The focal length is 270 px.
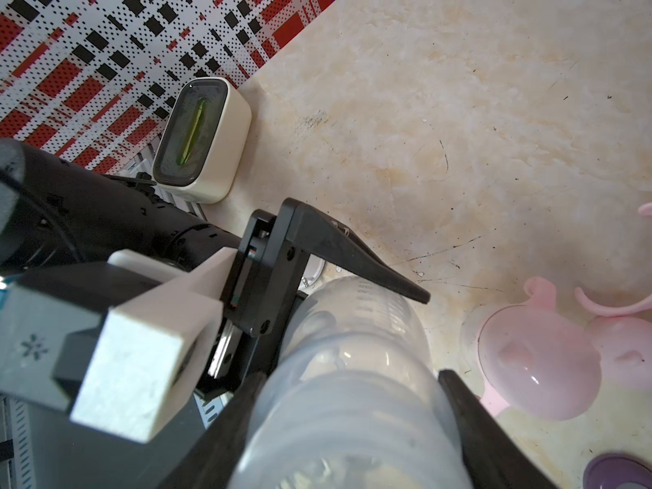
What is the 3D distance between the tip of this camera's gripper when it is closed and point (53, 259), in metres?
0.135

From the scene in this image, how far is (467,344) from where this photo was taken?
325 mm

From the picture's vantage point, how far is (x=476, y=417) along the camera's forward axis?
0.230ft

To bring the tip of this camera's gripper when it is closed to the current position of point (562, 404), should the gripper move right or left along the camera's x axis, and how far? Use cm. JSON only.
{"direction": "right", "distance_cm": 13.5}

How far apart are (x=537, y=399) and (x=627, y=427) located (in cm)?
22.0

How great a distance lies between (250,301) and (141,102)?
1.927ft

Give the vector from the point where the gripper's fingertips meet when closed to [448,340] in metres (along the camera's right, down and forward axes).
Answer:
(0.146, 0.063, 0.238)

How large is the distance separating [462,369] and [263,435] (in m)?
0.328

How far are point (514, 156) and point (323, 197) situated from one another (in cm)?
28.0

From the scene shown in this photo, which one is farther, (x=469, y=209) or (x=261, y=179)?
(x=261, y=179)

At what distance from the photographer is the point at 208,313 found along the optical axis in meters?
0.088

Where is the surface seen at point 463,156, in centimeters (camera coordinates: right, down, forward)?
(20.0, -11.9, 37.9)

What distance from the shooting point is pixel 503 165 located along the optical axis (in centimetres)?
35.7

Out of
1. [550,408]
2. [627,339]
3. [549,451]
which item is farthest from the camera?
[549,451]

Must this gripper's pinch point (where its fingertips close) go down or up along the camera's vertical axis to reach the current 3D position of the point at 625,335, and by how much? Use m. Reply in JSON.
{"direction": "down", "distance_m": 0.034}

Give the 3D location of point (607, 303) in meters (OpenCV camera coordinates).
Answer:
(0.323, 0.064, 0.287)

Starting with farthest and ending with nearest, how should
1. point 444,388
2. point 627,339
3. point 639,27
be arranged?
1. point 639,27
2. point 627,339
3. point 444,388

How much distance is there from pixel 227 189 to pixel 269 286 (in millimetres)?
401

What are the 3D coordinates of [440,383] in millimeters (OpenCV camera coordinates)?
(38, 42, 87)

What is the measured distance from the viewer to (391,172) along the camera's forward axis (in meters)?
0.412

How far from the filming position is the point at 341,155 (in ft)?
1.474

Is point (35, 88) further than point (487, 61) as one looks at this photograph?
Yes

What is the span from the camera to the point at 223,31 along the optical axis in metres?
0.534

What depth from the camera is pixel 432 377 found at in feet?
0.259

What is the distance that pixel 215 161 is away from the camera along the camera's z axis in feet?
1.527

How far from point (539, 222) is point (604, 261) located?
7.8 cm

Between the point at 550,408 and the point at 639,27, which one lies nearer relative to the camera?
the point at 550,408
